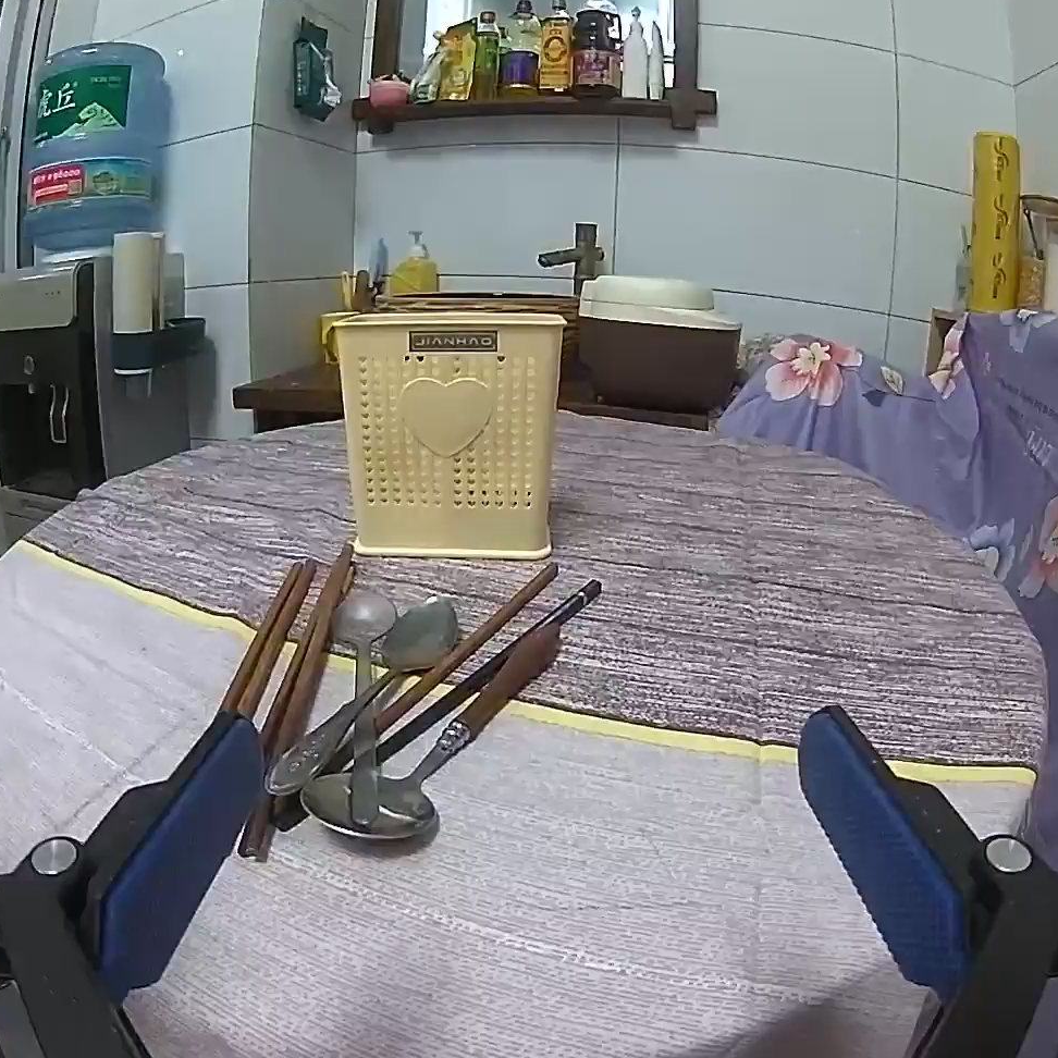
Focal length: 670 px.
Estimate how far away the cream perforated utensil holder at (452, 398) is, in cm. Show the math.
Physical size ≈ 13.1 cm
Edges: (346, 432), (553, 435)
Apparent size = √((553 - 346)² + (435 - 432)²) = 207 px
Depth = focal length × physical size / apparent size = 670 × 13.1 / 207 = 42.4 cm
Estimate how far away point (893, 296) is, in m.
1.19
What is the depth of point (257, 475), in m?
0.60
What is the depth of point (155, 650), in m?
0.32
